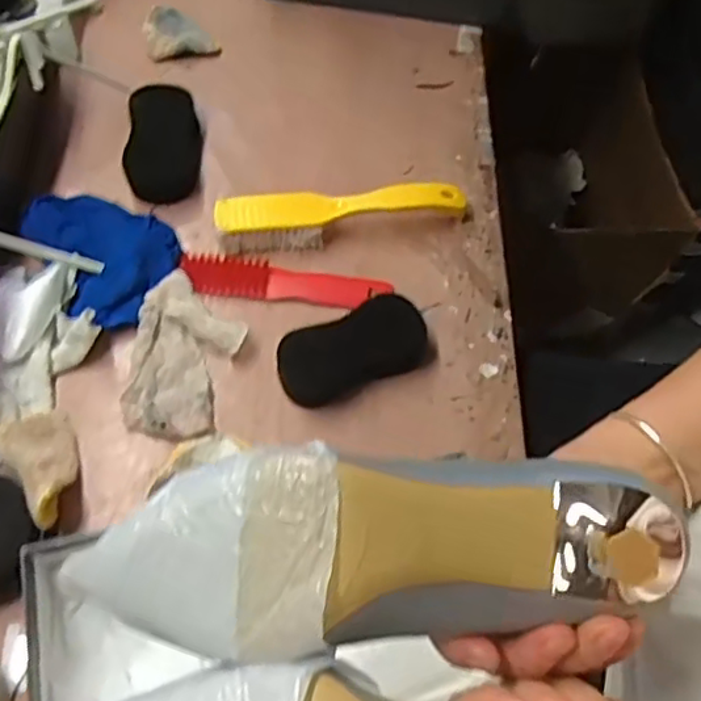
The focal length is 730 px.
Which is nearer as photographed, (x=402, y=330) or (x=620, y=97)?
(x=402, y=330)

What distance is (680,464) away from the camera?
354 millimetres

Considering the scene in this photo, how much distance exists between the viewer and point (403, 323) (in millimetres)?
623

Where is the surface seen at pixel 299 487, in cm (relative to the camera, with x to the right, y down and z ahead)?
(-1.9, 5.1, 27.1)

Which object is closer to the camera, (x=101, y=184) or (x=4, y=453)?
(x=4, y=453)

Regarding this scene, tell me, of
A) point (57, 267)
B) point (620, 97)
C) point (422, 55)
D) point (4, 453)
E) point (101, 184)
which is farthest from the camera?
point (620, 97)

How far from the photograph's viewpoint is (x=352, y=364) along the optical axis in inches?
24.26

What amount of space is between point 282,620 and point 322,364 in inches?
13.94

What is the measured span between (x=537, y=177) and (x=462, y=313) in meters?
0.878

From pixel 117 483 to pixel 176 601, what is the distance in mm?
313

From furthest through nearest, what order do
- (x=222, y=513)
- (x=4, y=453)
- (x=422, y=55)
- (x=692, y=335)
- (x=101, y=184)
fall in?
(x=692, y=335), (x=422, y=55), (x=101, y=184), (x=4, y=453), (x=222, y=513)

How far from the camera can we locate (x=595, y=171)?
1306 millimetres

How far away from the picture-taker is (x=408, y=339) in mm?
625

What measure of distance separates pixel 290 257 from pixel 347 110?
0.682 ft

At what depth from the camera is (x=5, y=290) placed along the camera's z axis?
24.65 inches

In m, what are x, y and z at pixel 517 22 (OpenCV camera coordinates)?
(0.249, -0.487, 1.089)

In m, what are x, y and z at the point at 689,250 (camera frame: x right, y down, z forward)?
(0.587, -0.174, 1.267)

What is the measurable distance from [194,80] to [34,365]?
1.109 ft

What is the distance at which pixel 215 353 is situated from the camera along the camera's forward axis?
63.0 centimetres

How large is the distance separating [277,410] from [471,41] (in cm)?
47.3

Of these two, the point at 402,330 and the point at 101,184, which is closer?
the point at 402,330

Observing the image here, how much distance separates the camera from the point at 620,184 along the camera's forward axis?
3.977ft

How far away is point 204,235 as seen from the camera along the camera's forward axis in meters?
0.676
